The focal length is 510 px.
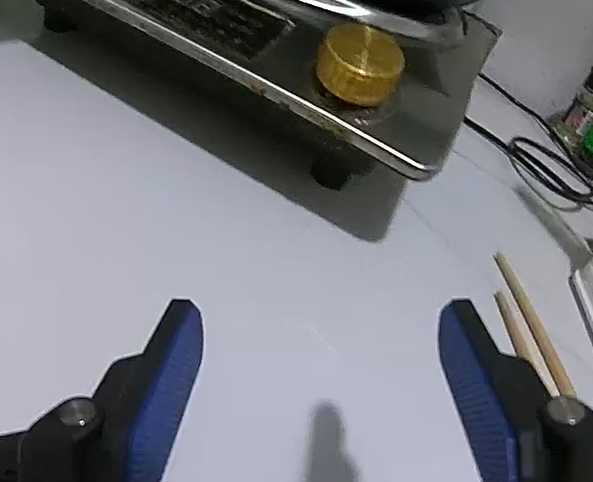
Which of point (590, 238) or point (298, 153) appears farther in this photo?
point (590, 238)

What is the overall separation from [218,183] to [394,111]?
9.8cm

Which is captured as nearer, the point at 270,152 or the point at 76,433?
the point at 76,433

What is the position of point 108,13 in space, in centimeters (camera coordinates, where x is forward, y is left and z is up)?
(24.5, 10.4, 12.0)

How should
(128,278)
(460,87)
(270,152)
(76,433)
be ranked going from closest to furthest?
(76,433) → (128,278) → (460,87) → (270,152)

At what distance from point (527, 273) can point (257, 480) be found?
0.775 feet

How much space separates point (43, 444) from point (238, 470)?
0.330ft

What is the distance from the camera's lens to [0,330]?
15.9 cm

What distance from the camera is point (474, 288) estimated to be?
28.2cm

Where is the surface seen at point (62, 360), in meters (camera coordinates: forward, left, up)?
(0.163, 0.081, -0.043)

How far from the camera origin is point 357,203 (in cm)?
30.3

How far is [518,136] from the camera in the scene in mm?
528

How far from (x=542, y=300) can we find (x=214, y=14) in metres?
0.261

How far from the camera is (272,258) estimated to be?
0.792 feet

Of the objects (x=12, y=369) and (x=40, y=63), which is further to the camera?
(x=40, y=63)

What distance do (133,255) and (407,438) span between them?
0.135 m

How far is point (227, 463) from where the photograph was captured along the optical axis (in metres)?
0.160

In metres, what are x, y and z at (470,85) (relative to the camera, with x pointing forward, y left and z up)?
(0.294, -0.108, 0.095)

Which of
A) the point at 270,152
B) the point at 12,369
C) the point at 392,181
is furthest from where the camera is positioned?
the point at 392,181

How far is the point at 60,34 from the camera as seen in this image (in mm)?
322

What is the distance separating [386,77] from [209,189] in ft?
0.349

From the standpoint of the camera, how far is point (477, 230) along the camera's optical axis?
1.088ft

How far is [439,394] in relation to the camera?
0.705 feet
